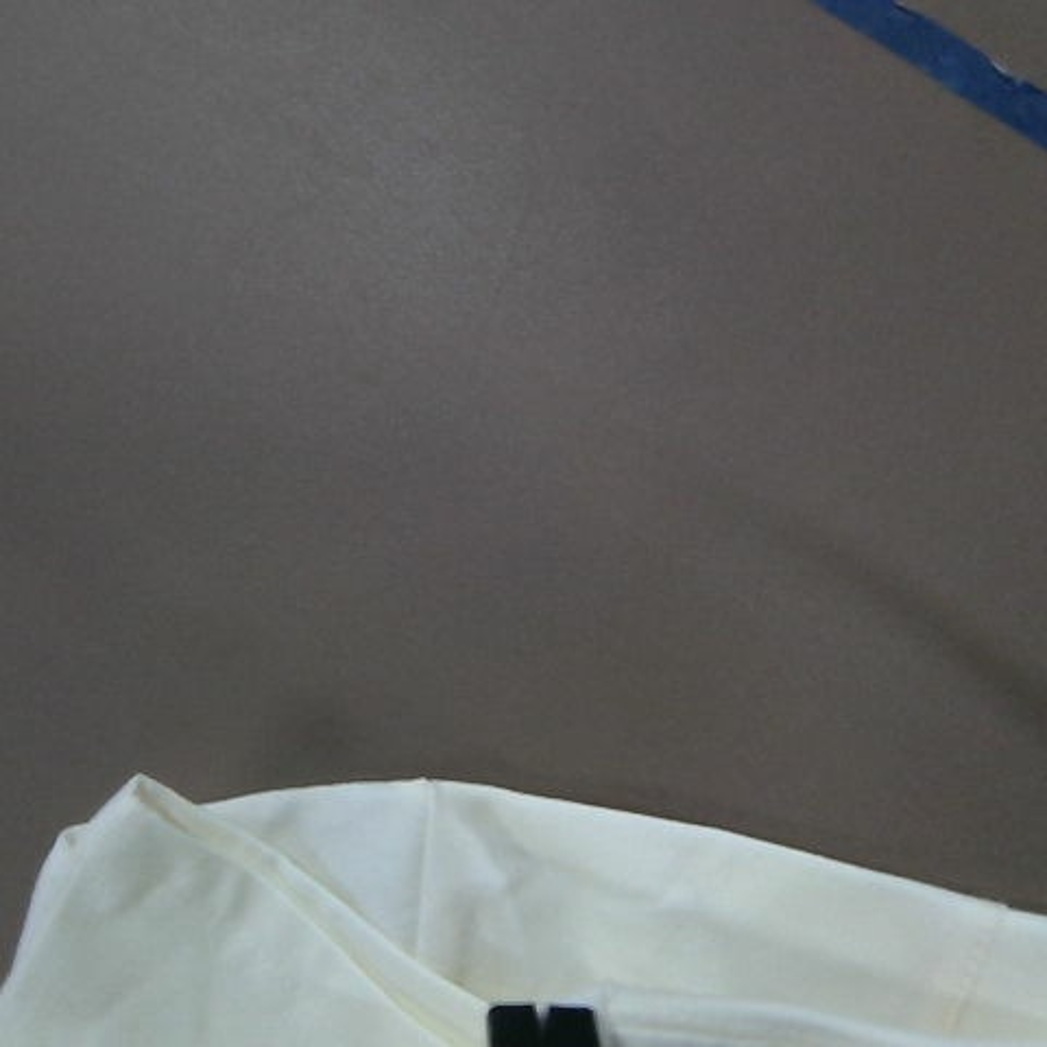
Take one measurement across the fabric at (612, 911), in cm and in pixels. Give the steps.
Real size ≈ 20.4 cm
Edge pixels: (29, 911), (1026, 911)
Size in pixels = 1026 - 29 = 997 px
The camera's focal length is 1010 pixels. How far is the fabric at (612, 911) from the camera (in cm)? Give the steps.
Distance = focal length * real size / size in pixels = 1010 * 20.4 / 997 = 20.7 cm
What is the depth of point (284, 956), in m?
0.215
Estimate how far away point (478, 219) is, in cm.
23.0
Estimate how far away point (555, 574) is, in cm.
21.9
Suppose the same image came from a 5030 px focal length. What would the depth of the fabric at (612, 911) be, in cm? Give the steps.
Distance = focal length * real size / size in pixels = 5030 * 20.4 / 997 = 102.9 cm
